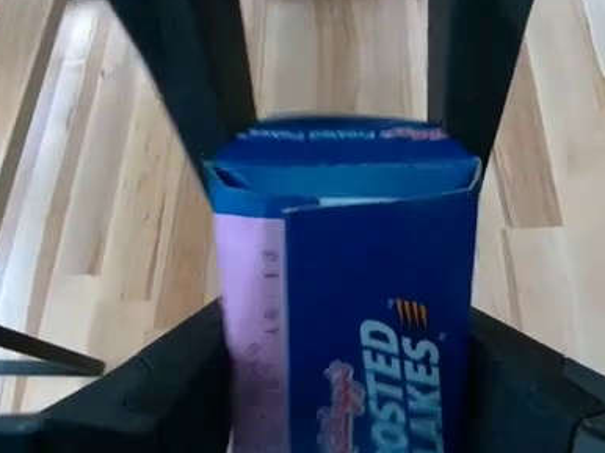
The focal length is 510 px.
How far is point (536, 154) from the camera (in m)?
0.395
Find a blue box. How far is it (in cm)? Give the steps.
Pixel: (345, 193)
Edge pixels: (226, 311), (469, 311)
Apparent size = 469 - 226 = 243 px
Actual size ≈ 3.6 cm
Depth = focal length * actual size / apparent size = 510 * 3.6 / 243 = 7.6 cm
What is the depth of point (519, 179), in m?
0.389
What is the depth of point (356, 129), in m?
0.082
